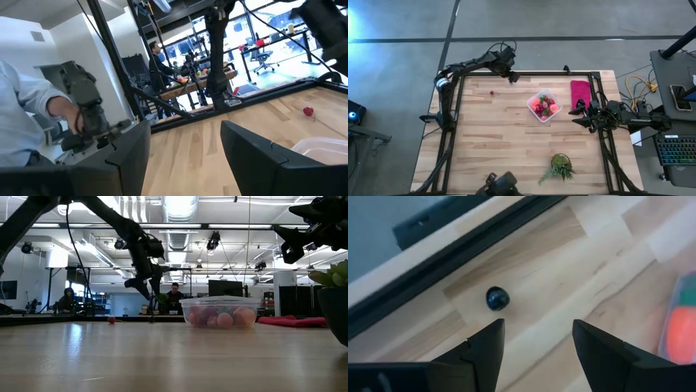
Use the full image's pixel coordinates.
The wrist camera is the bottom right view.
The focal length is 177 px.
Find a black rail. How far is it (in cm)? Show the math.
Position in the image: (457, 250)
Edges: (444, 247), (458, 268)
Apparent size = sqrt((458 - 444)^2 + (268 - 247)^2) = 25 px
Actual size ≈ 2.6 cm
Depth = focal length * actual size / apparent size = 177 * 2.6 / 25 = 18.4 cm
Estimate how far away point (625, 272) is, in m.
0.229
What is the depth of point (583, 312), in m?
0.219
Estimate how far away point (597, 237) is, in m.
0.224
